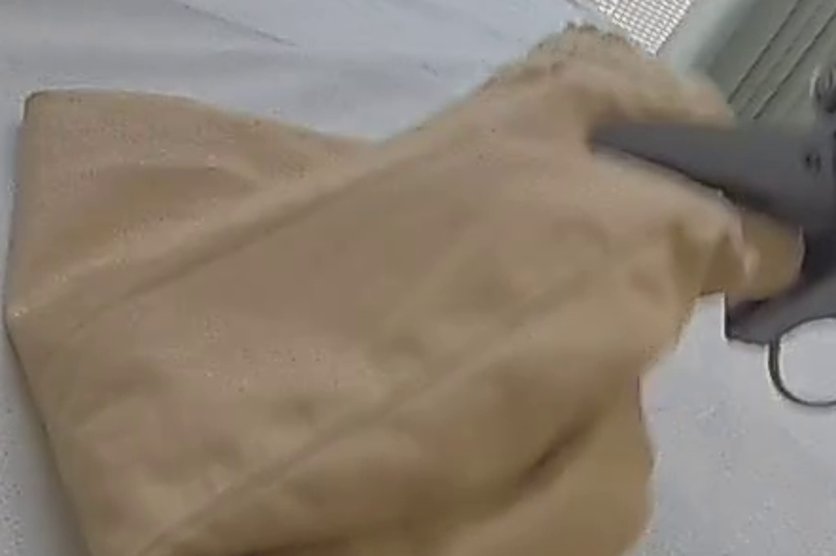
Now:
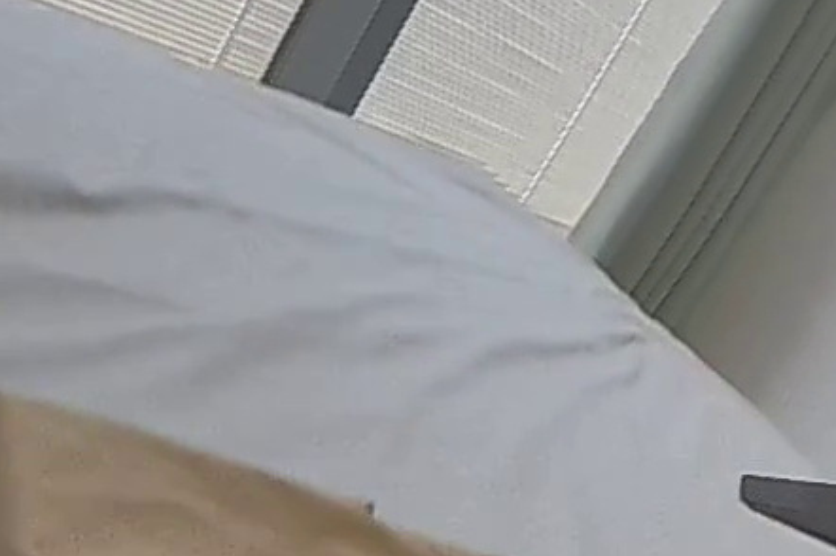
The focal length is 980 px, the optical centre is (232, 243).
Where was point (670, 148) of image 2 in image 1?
[739, 0]
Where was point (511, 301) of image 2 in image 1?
hidden
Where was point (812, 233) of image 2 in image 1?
out of view
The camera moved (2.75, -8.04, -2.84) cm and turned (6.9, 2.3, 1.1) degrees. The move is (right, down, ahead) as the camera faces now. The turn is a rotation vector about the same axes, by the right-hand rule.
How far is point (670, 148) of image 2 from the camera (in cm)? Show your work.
Match in image 1: (739, 0)
Lens distortion: too large to triangulate
Estimated depth ≈ 178.3 cm
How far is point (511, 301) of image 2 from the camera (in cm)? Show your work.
Match in image 1: hidden, so can't triangulate
Estimated depth ≈ 104.8 cm
